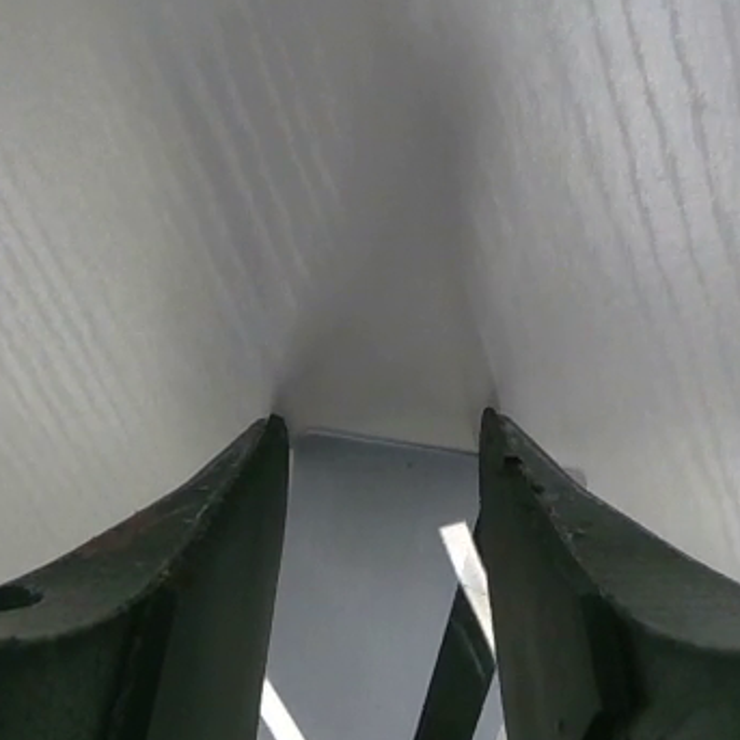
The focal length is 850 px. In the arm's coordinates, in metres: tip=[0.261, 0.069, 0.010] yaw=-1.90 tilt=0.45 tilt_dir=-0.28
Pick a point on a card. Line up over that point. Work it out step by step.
Card: pixel (361, 592)
Spot straight below the gripper: (382, 431)
Error right in the image ≈ -0.004 m
Error up in the image ≈ -0.038 m
Image right, in the arm's axes = (cos(yaw), sin(yaw)) = (cos(-1.90), sin(-1.90)) = (-0.323, -0.946)
Image up, in the arm's axes = (-sin(yaw), cos(yaw)) = (0.946, -0.323)
Move = error right * image right + error up * image up = -0.004 * (-0.323, -0.946) + (-0.038) * (0.946, -0.323) = (-0.035, 0.016) m
Goal = tip + move = (0.261, 0.069) + (-0.035, 0.016) = (0.226, 0.085) m
Distance to move = sqrt((-0.035)^2 + 0.016^2) = 0.038 m
Lined up before moving (within 0.02 m)? 0.038 >= 0.02, so no
